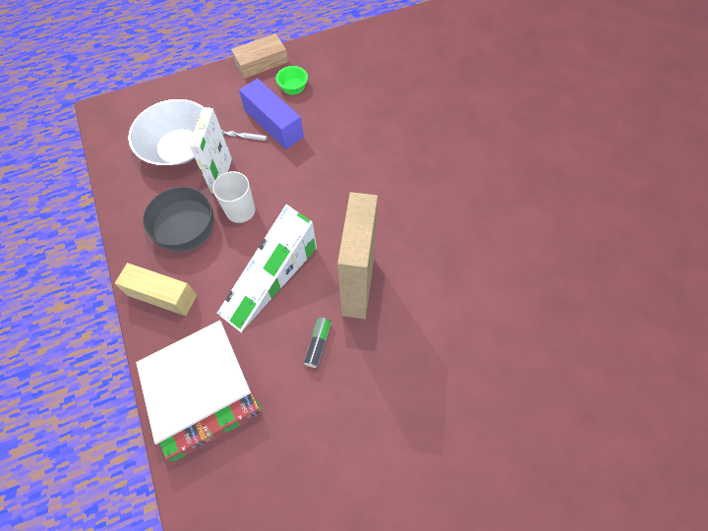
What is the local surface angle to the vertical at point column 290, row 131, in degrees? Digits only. 1
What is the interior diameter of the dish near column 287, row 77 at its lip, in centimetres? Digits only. 5.0
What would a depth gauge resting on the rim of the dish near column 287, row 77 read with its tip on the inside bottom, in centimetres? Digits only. 1.8
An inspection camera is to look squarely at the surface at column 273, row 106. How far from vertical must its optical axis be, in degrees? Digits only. 0
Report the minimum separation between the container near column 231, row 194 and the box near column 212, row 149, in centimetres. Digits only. 2.0
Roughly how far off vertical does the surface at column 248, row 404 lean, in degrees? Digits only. 90
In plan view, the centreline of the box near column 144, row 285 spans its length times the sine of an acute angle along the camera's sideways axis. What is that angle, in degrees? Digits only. 69
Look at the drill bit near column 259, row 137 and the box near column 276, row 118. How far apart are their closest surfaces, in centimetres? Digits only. 0.8
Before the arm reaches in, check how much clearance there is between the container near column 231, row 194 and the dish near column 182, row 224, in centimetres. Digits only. 1.4
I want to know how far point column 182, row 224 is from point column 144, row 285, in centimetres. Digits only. 13.5
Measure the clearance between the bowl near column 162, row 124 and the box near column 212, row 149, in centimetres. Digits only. 1.2
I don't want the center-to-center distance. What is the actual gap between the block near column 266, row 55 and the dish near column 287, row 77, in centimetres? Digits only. 3.3
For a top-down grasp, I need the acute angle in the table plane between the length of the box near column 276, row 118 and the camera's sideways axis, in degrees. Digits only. 48
